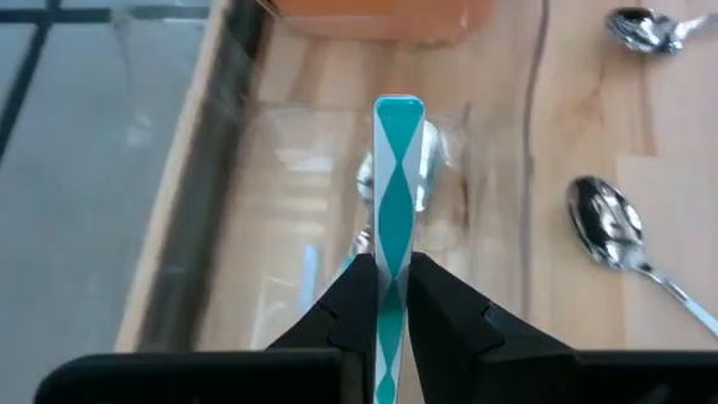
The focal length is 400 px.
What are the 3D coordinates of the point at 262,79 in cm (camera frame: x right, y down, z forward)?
(-6.5, -8.2, 26.9)

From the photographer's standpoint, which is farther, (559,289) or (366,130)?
(366,130)

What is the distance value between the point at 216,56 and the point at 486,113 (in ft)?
0.578

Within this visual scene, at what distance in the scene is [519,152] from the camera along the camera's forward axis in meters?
0.230

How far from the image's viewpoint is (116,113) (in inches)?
50.97

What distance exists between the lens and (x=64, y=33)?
4.690 ft

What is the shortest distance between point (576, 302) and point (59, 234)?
1.424m

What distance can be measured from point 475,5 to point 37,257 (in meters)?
1.434

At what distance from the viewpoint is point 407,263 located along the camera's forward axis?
0.103 meters

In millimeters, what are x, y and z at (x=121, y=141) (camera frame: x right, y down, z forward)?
(-758, -193, 1261)

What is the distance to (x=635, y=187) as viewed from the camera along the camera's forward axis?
215 millimetres

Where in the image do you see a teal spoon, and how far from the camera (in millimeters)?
(397, 211), 97 millimeters

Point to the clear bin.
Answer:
[328,162]

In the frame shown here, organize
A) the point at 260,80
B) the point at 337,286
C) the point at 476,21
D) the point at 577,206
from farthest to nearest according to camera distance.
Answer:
the point at 260,80
the point at 476,21
the point at 577,206
the point at 337,286

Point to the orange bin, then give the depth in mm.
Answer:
[376,3], 223 mm

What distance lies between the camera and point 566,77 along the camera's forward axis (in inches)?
9.46

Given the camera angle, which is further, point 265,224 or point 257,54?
point 257,54

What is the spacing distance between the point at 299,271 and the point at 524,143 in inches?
5.83

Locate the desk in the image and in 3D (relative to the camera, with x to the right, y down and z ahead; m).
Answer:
(685, 199), at (0.171, -0.001, 0.210)

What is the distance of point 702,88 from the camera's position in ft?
0.742

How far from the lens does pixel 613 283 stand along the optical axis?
20.2 cm
